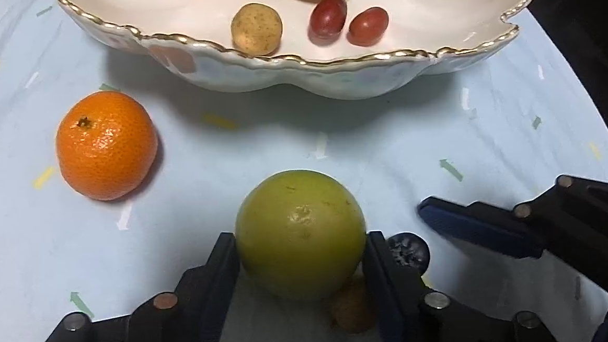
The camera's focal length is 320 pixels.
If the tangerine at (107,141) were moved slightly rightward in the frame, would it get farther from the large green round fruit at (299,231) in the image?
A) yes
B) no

B

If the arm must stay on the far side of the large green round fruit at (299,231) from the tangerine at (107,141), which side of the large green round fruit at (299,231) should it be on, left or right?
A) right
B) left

A

